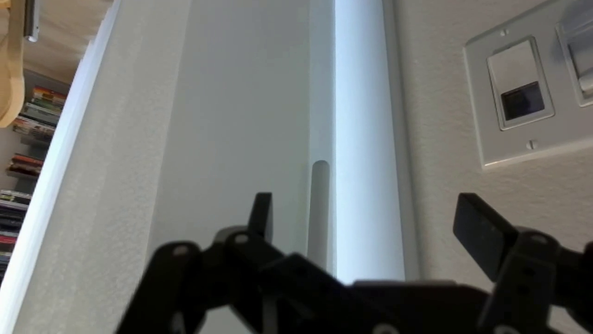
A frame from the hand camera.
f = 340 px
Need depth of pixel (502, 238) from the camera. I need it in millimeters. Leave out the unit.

125

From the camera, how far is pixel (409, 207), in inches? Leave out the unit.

11.3

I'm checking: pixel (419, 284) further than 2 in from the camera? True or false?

true

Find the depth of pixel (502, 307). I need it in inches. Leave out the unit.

3.0

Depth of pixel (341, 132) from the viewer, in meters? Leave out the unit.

0.314

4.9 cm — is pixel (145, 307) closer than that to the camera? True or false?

false

